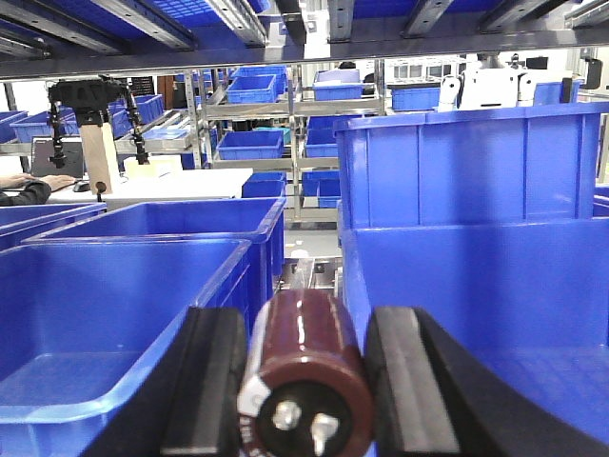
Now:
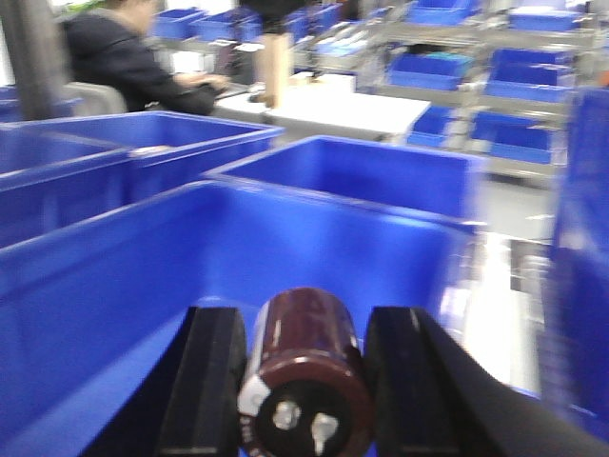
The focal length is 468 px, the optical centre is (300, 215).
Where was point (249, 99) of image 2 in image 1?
[78, 188]
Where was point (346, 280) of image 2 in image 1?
[167, 304]
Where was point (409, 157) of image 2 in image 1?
[226, 207]
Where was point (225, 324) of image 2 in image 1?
on the gripper
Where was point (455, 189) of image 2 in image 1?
hidden
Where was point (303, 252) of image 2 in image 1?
[124, 290]
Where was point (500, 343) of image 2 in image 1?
hidden
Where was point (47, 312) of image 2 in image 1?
out of view
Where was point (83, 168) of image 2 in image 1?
out of view
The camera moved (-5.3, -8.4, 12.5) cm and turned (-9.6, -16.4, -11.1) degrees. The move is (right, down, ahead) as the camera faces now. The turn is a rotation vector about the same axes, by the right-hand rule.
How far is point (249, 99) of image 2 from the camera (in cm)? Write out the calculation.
In image 1: (78, 188)
Lens distortion: small
With the camera's turn undone = (78, 188) rotated by (9.6, 16.4, 11.1) degrees = (237, 86)
Parallax in y = 86 − 99 = -13 px
Pixels from centre = 86 − 215 = -129 px
Depth = (focal length × move down − pixels from centre × move ahead) ÷ parallax = (468 × (-8.4) − (-129) × 12.5) ÷ (-13) = (-3931.2 − (-1612.5)) ÷ (-13) = -2318.7 ÷ (-13) = 178.4 cm
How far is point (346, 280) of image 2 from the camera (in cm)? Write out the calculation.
In image 1: (167, 304)
Lens distortion: small
With the camera's turn undone = (167, 304) rotated by (9.6, 16.4, 11.1) degrees = (298, 209)
Parallax in y = 209 − 280 = -71 px
Pixels from centre = 209 − 215 = -6 px
Depth = (focal length × move down − pixels from centre × move ahead) ÷ parallax = (468 × (-8.4) − (-6) × 12.5) ÷ (-71) = (-3931.2 − (-75)) ÷ (-71) = -3856.2 ÷ (-71) = 54.3 cm
